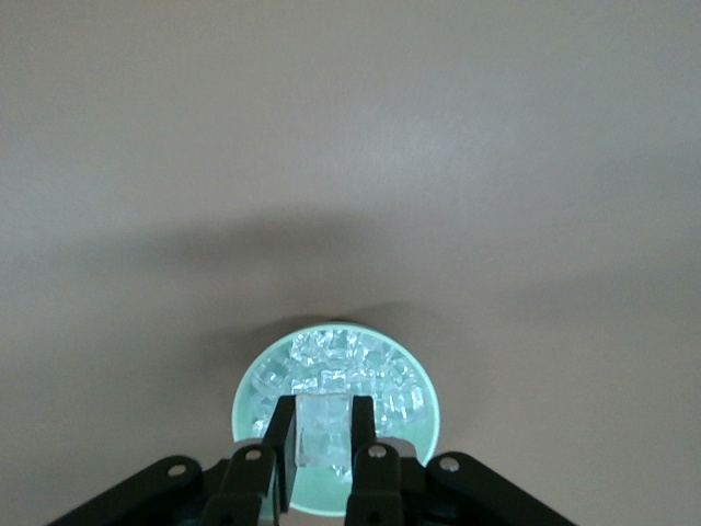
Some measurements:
Estimate the camera's range to the dish at (x=245, y=400).
Answer: 276mm
Camera distance of the spot at (x=457, y=304)?
Answer: 318mm
Estimate the camera's range to the spot at (x=179, y=359).
Answer: 319mm
Is the spot at (x=619, y=117) at less than 500mm from the camera? (Y/N)
Answer: Y
Give the 3D distance separating the spot at (x=233, y=345) and the dish at (x=245, y=400).
Answer: 54mm
Depth reading at the spot at (x=170, y=434)?
Answer: 329mm
need distance the spot at (x=462, y=218) to the spot at (x=179, y=359)
Answer: 236mm
